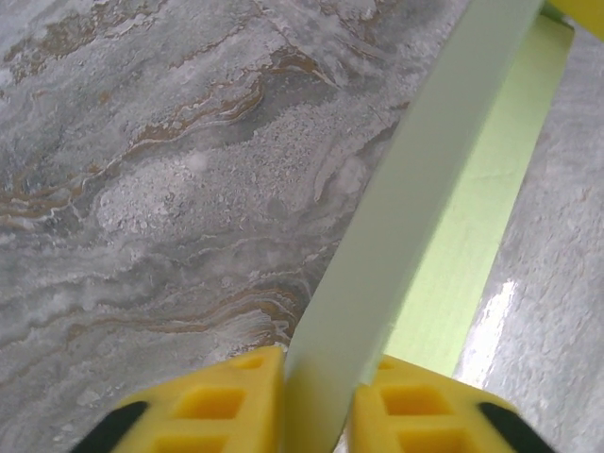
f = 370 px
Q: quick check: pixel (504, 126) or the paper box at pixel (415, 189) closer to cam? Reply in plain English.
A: The paper box at pixel (415, 189) is closer.
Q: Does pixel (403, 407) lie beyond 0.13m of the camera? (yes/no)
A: No.
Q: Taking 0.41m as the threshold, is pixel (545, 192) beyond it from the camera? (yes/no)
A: No.
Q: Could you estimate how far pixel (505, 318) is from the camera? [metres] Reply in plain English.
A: 0.211m, roughly.
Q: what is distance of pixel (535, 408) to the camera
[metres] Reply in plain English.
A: About 0.200m.
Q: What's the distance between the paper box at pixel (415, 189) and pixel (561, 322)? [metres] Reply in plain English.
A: Best guess: 0.191m.
